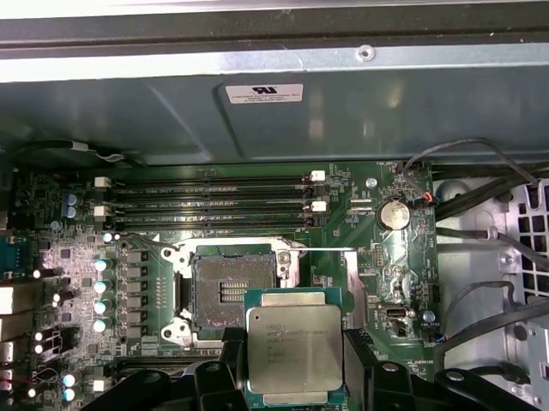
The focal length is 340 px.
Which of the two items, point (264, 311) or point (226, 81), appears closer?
point (226, 81)

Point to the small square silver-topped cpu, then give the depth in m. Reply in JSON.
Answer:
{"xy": [296, 346], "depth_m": 0.149}

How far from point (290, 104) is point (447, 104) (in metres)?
0.07

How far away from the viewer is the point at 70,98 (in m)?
0.14

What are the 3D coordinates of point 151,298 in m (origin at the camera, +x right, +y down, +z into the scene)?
(-0.087, 0.062, 0.238)

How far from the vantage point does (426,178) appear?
241 mm

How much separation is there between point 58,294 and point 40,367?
52 mm

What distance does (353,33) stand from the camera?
0.315 feet

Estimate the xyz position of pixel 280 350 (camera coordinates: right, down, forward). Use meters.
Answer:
(0.002, 0.062, 0.148)

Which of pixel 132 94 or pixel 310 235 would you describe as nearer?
pixel 132 94

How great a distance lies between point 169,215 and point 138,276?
4.7cm

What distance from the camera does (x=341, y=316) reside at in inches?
5.92

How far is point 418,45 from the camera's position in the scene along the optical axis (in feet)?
0.31

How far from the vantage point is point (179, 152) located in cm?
22.1

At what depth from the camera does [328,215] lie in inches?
9.41

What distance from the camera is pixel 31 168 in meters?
0.24

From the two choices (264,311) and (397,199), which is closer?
(264,311)

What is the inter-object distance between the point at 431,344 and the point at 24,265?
29.0 centimetres
